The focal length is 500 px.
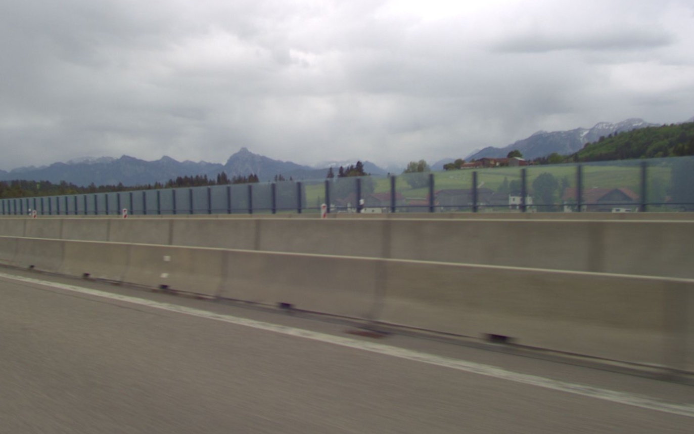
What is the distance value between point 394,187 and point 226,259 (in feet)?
55.8

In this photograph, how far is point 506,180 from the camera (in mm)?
21571

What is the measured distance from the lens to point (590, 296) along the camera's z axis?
16.9 ft

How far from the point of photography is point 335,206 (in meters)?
24.6

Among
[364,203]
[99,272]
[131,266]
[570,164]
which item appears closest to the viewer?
[131,266]

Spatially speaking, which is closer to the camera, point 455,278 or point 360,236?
point 455,278

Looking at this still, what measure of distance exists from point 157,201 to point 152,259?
2875cm

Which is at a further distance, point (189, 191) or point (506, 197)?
point (189, 191)

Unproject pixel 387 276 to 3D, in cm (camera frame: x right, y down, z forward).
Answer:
(49, 72, 639)

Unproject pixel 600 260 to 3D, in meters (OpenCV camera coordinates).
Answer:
(3.09, 0.51, 6.60)

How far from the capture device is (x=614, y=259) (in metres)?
6.52

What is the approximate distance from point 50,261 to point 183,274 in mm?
5469

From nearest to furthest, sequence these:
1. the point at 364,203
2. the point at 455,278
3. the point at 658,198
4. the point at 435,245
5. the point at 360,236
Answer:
1. the point at 455,278
2. the point at 435,245
3. the point at 360,236
4. the point at 658,198
5. the point at 364,203

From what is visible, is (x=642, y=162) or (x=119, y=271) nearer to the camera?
(x=119, y=271)

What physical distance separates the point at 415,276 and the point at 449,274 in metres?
0.42

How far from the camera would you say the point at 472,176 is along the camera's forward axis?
22554mm

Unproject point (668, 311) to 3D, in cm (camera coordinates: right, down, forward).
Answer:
(280, 81, 479)

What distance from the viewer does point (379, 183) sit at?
25095 millimetres

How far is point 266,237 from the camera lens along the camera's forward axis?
9.93 m

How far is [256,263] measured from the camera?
7.81 metres

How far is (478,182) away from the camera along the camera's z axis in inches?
875

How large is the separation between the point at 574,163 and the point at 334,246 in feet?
47.5

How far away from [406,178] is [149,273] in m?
16.5
